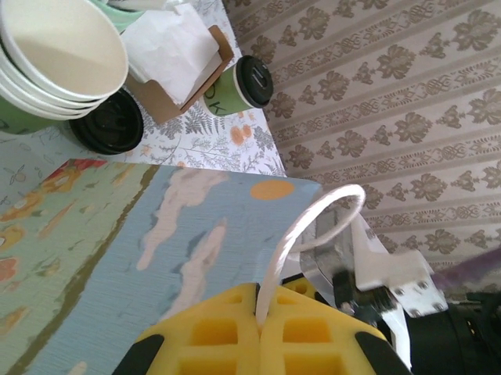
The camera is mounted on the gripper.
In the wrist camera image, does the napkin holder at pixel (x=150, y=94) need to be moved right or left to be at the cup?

right

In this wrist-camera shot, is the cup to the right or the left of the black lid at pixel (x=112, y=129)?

right

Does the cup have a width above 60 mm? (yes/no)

yes

